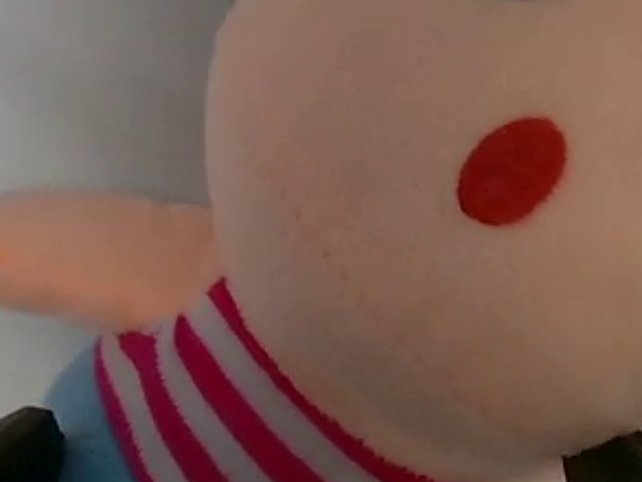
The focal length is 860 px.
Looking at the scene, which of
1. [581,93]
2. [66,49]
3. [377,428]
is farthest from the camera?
[66,49]

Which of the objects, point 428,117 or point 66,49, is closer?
point 428,117

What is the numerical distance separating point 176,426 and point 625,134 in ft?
0.255

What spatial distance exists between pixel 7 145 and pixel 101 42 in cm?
3.4

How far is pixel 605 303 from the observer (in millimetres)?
101

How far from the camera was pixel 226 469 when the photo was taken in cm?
12.9

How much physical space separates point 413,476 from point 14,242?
7.5 cm

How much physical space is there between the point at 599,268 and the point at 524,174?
0.014 m

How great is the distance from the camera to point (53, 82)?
20.3cm

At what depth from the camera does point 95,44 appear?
20.1cm

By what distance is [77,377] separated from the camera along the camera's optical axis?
145 millimetres

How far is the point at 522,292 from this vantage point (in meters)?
0.102

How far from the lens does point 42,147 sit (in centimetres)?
20.6

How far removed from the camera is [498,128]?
0.101m

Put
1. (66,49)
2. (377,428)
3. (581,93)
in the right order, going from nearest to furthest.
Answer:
(581,93), (377,428), (66,49)

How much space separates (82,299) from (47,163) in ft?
0.241

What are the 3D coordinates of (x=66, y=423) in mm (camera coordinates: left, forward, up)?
(42, 142, -31)

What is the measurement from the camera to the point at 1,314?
0.698 feet

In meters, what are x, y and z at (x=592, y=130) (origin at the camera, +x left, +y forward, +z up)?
(-0.032, 0.100, 0.013)

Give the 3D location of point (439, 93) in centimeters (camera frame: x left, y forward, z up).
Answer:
(-1.4, 10.3, 1.7)
